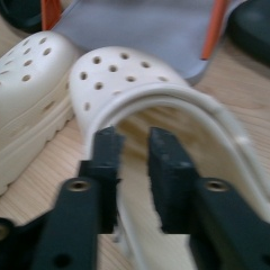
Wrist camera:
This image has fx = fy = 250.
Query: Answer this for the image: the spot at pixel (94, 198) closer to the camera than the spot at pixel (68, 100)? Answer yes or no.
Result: Yes.
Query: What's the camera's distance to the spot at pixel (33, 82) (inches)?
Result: Close to 8.6 inches.
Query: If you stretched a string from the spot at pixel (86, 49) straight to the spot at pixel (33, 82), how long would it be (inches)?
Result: The distance is about 4.5 inches.
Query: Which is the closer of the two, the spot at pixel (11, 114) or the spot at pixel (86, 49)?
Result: The spot at pixel (11, 114), by the look of it.
